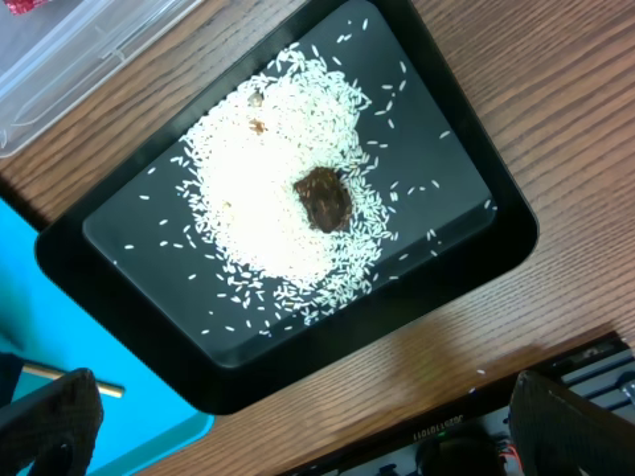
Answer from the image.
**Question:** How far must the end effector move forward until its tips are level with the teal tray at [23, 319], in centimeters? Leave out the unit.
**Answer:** 21.6

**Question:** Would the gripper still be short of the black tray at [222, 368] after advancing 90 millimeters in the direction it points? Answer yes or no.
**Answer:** Yes.

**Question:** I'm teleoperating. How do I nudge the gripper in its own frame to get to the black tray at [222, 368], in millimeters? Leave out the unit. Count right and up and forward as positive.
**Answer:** (-68, -176, 206)

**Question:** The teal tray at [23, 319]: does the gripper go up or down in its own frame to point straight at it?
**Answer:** down

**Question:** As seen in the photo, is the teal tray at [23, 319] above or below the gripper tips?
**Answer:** Above.

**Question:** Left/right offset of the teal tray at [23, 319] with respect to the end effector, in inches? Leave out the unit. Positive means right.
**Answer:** -9.1

